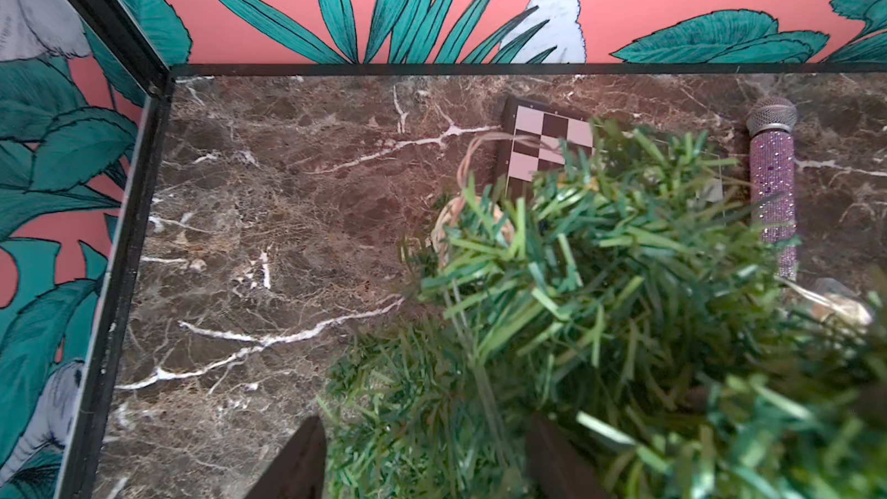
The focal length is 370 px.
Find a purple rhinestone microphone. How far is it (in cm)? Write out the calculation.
Location: (771, 117)
Opposite edges: (769, 242), (772, 96)
Size in pixels = √((772 − 769)² + (242 − 96)²) = 146 px
Real size ≈ 18.8 cm
Depth = focal length × real size / size in pixels = 370 × 18.8 / 146 = 47.6 cm
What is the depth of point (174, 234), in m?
0.41
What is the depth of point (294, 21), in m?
0.47
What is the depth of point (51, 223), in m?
0.36
